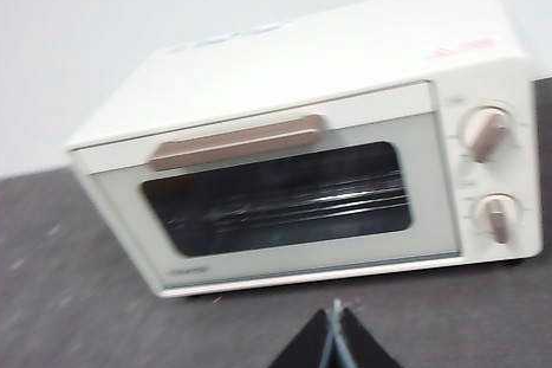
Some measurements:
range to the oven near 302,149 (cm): 41.2
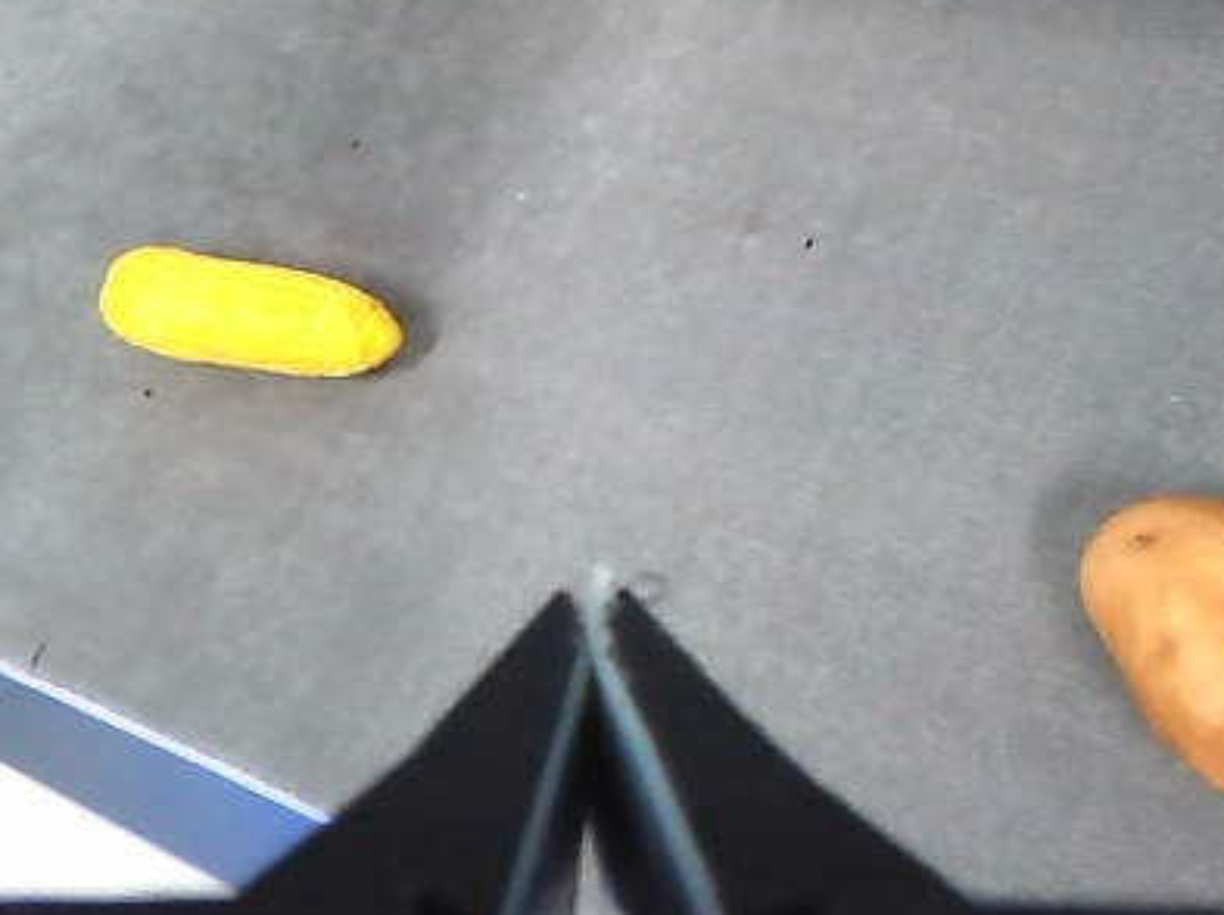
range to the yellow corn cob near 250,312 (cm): 53.8
